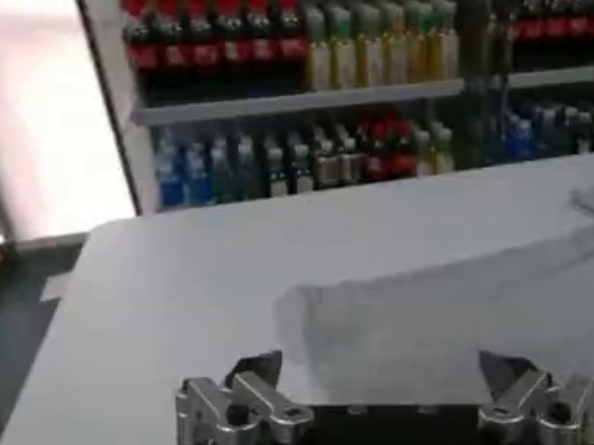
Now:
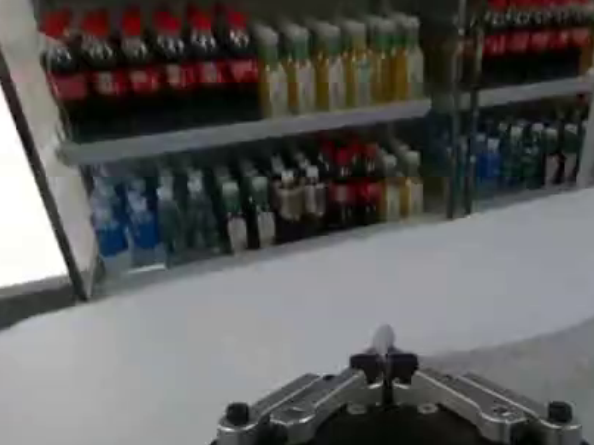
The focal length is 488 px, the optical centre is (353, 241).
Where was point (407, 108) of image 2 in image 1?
[442, 87]
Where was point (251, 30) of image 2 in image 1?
[300, 11]
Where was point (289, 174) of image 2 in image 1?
[329, 144]
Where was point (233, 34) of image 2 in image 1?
[285, 14]
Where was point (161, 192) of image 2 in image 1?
[215, 153]
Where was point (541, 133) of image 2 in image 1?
[574, 117]
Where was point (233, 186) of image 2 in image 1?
[278, 151]
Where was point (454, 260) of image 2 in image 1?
[425, 201]
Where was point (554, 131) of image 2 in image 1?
[588, 116]
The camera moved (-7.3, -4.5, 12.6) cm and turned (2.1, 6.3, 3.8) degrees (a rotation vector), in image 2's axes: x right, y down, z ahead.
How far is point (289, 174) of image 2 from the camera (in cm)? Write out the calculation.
Same point in image 1: (329, 144)
Lens distortion: small
With the camera's turn undone = (329, 144) rotated by (-2.1, -6.3, -3.8) degrees = (269, 165)
Shift in x = 269 - 289 = -20 px
Pixels from centre = 269 - 353 = -84 px
Depth = (focal length * move right - pixels from centre * move ahead) / shift = (488 * (-7.3) - (-84) * 12.6) / (-20) = (-3562.4 - (-1058.4)) / (-20) = -2504 / (-20) = 125.2 cm
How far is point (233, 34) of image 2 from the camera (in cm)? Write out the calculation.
Same point in image 1: (285, 14)
Lens distortion: small
With the camera's turn undone = (285, 14) rotated by (-2.1, -6.3, -3.8) degrees = (216, 37)
Shift in x = 216 - 233 = -17 px
Pixels from centre = 216 - 353 = -137 px
Depth = (focal length * move right - pixels from centre * move ahead) / shift = (488 * (-7.3) - (-137) * 12.6) / (-17) = (-3562.4 - (-1726.2)) / (-17) = -1836.2 / (-17) = 108.0 cm
